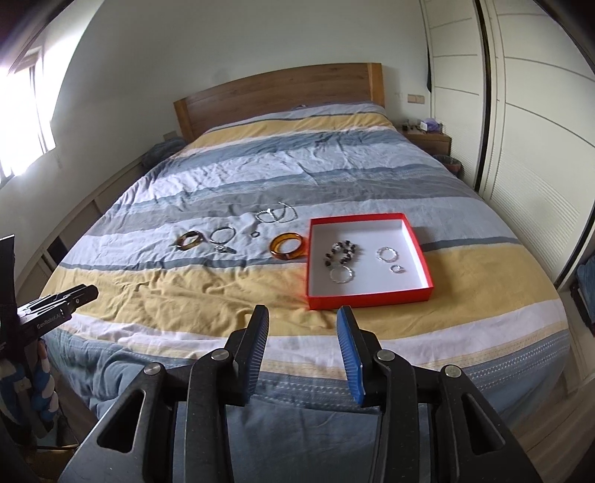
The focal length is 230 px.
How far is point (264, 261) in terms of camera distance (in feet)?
1.548

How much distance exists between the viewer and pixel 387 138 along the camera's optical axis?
3.485 ft

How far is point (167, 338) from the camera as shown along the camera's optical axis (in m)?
0.349

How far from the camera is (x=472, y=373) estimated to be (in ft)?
0.731

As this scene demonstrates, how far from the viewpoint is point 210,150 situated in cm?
135.6

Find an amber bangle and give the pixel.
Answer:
(287, 245)

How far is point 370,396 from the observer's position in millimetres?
61

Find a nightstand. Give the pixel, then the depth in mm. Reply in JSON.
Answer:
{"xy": [428, 139], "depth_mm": 1455}

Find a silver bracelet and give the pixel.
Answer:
[387,253]

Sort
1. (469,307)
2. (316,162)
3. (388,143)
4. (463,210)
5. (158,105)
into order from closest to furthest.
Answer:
(469,307) < (463,210) < (316,162) < (388,143) < (158,105)

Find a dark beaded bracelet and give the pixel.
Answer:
(341, 253)

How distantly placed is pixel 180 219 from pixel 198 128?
5.304ft

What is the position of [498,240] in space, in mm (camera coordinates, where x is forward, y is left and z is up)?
(396, -461, 30)

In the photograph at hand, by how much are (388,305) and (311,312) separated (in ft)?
0.411

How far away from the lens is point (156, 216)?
745mm

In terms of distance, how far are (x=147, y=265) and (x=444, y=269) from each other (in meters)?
0.700

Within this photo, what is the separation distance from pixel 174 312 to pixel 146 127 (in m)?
2.360

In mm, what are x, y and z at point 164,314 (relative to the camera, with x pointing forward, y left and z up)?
(382, 272, -121)

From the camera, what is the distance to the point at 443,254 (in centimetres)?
39.7

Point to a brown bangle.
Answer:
(190, 240)

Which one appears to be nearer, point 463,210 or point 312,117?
point 463,210

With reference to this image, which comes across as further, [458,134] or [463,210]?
[458,134]
